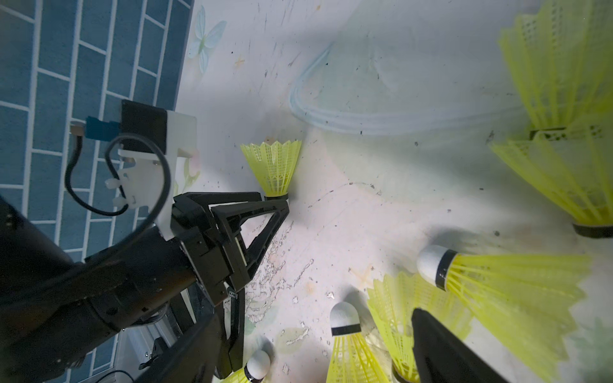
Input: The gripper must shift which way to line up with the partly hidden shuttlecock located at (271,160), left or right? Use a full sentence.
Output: Horizontally, the partly hidden shuttlecock located at (271,160) is offset from the gripper to the left.
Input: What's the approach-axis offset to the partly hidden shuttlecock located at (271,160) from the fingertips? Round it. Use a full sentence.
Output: The fingertips would come level with the partly hidden shuttlecock located at (271,160) after a forward move of 17 centimetres.
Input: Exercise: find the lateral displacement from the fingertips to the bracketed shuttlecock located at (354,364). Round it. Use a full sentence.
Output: In the left-right direction, the bracketed shuttlecock located at (354,364) is displaced from the claw by 4 centimetres to the right.
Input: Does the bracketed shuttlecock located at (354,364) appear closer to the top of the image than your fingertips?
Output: No.
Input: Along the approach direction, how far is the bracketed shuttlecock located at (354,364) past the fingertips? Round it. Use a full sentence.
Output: The approach-axis offset between the TCP and the bracketed shuttlecock located at (354,364) is 4 centimetres.
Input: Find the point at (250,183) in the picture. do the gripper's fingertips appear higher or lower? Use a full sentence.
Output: In the picture, the gripper's fingertips appear lower than the point at (250,183).
